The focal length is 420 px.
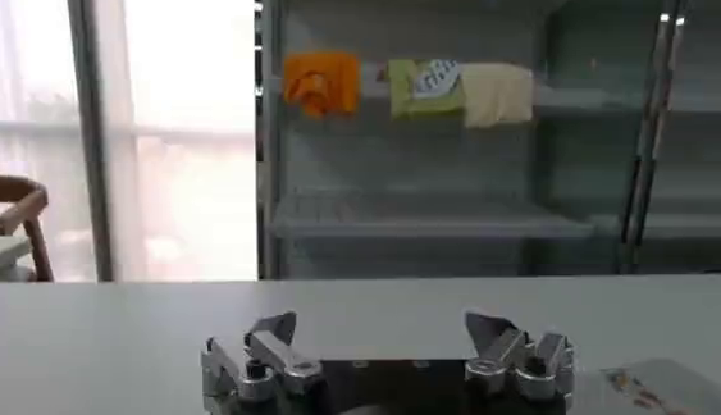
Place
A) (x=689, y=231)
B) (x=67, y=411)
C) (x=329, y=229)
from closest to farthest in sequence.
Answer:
(x=67, y=411) < (x=329, y=229) < (x=689, y=231)

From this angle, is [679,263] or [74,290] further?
[679,263]

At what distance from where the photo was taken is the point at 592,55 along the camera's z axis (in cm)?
125.2

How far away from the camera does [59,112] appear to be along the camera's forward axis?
1.582 m

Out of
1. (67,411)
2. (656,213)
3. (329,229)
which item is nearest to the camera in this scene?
(67,411)

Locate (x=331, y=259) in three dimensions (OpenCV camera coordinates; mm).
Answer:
(-105, 185, 1503)

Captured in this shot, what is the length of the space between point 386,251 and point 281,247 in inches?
14.67

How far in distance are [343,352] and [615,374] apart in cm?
25.0

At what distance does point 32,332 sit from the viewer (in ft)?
1.360

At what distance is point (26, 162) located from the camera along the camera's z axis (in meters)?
1.607

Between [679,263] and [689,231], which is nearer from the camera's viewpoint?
[689,231]

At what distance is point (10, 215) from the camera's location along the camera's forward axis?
44.95 inches

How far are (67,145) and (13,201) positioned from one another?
0.924 feet

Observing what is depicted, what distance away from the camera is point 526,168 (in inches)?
60.85

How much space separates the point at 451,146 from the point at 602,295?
0.992 metres

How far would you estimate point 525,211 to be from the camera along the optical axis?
4.417 ft

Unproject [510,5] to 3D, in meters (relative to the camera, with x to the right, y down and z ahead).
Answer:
(0.508, -0.684, 1.448)

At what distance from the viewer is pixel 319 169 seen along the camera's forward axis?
1466 mm

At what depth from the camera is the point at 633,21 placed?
3.586ft

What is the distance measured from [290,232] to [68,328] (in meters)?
0.685

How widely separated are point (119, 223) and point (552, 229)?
5.170 ft

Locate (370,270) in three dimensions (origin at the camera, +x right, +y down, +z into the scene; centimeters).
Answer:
(3.6, 23.0, 152.8)

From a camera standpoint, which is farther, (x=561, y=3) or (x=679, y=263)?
(x=679, y=263)
